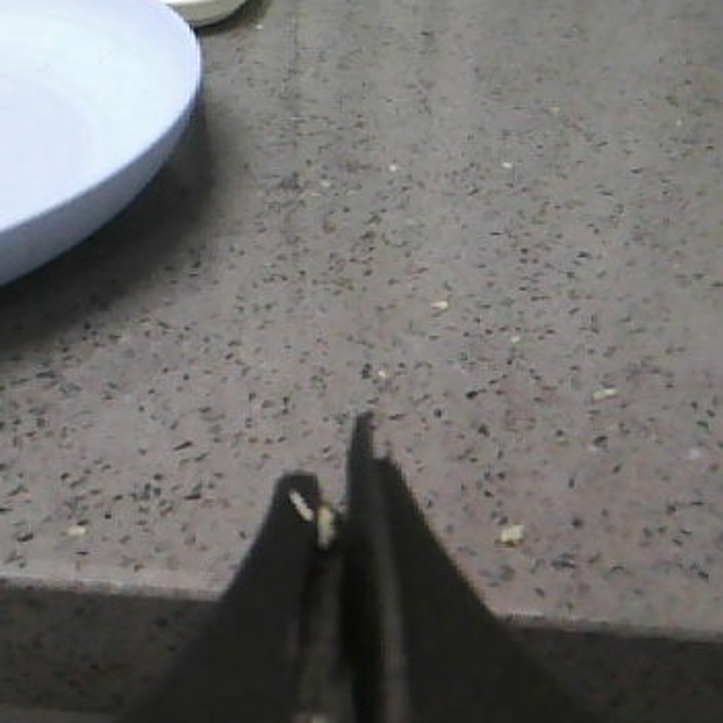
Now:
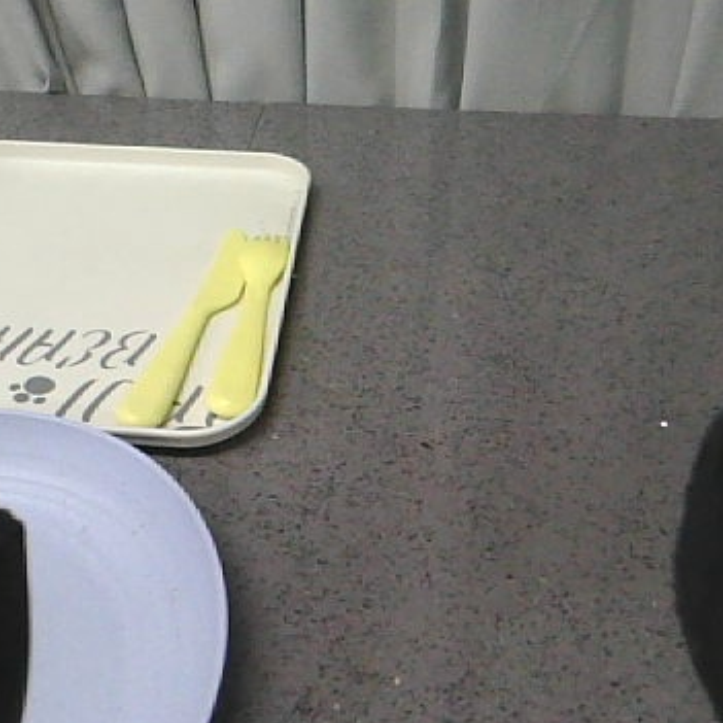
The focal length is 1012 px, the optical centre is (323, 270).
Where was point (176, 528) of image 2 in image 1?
[147, 36]
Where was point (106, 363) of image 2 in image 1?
out of view
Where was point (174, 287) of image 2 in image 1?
out of view
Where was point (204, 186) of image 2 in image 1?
out of view
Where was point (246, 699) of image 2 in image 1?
[224, 180]
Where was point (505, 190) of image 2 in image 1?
out of view
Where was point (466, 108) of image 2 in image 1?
out of view
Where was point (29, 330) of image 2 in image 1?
out of view
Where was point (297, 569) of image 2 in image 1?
[283, 105]
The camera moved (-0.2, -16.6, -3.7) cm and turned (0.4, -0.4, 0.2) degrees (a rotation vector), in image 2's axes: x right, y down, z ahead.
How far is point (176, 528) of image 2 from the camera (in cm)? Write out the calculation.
Same point in image 1: (147, 36)
Lens distortion: small
Corrected for the turn = (147, 36) rotated by (-0.4, 0.4, -0.2) degrees = (154, 44)
Parallax in y = 44 - 528 = -484 px
Pixels from centre = 44 - 270 = -226 px
Depth = (focal length · move down - pixels from centre · move ahead) / parallax = (1012 · (-16.6) - (-226) · (-3.7)) / (-484) = (-16799.2 - 836.2) / (-484) = -17635.4 / (-484) = 36.4 cm
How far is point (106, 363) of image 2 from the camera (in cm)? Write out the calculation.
Same point in image 1: out of view, so can't triangulate
Estimated depth ≈ 48.0 cm
